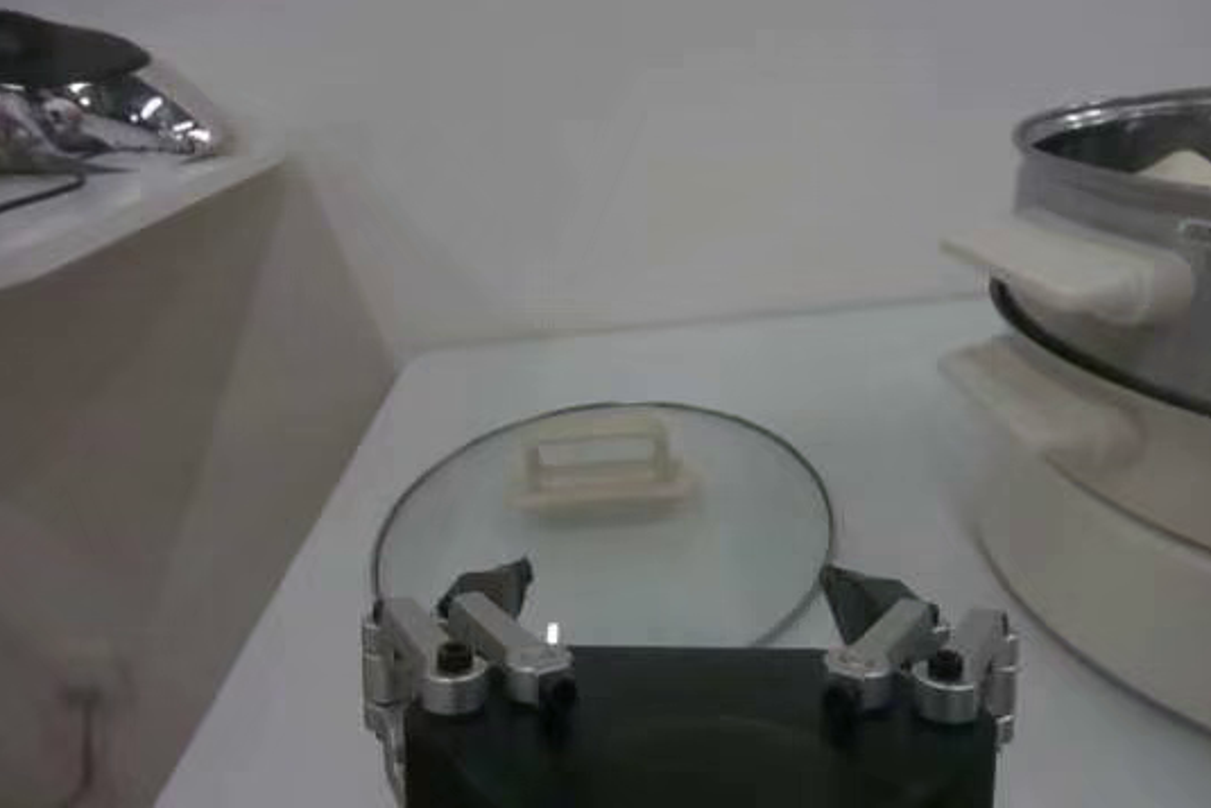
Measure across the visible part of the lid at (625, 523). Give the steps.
Real size ≈ 28.3 cm
Edges: (388, 520), (834, 526)
Size in the image = √((834 - 388)² + (526 - 520)²) = 446 px
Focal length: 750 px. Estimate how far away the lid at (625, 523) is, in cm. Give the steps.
Distance from the camera = focal length × real size / size in the image = 750 × 28.3 / 446 = 47.6 cm
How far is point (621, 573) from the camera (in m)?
0.426
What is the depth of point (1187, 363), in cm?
25.3
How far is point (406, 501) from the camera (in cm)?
50.3
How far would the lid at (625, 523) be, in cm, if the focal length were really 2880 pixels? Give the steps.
Distance from the camera = focal length × real size / size in the image = 2880 × 28.3 / 446 = 182.7 cm
